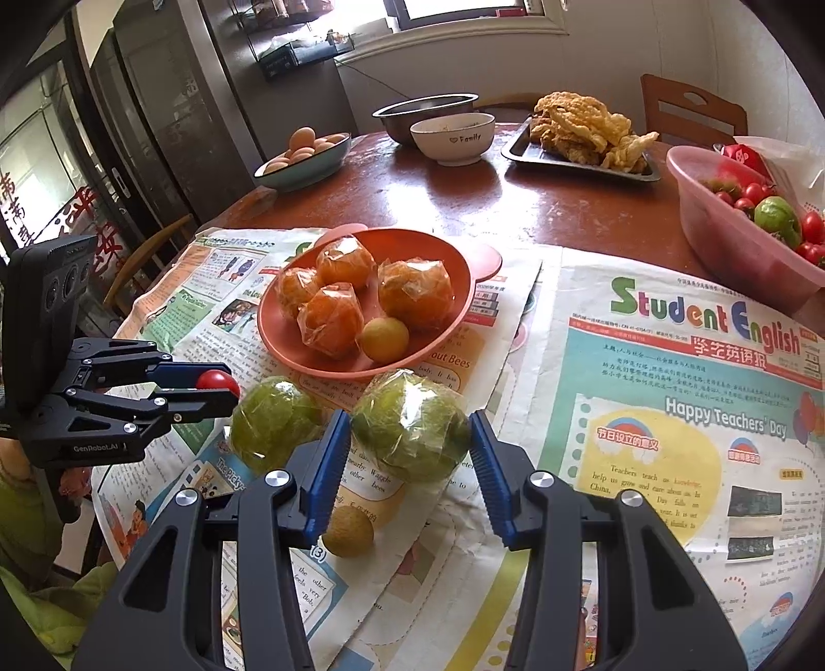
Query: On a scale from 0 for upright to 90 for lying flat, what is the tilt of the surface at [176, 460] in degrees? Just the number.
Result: 89
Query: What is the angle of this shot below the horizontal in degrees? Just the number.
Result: 48
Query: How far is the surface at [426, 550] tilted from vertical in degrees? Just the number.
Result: 90
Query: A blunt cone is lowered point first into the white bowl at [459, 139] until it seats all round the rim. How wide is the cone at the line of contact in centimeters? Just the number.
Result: 10.9
